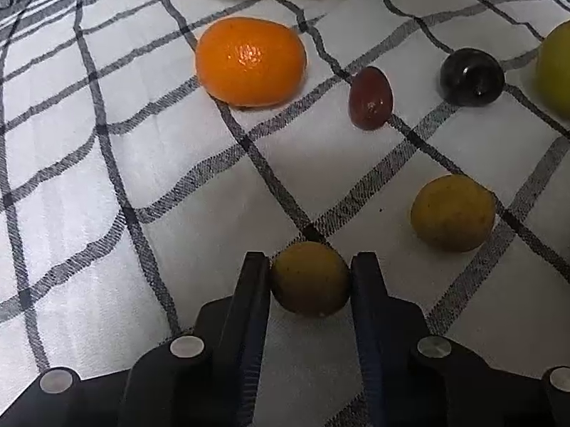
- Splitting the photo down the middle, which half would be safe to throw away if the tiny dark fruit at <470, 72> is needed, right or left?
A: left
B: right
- A
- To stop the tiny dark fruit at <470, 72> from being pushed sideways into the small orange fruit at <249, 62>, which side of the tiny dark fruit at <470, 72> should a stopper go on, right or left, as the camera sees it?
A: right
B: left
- B
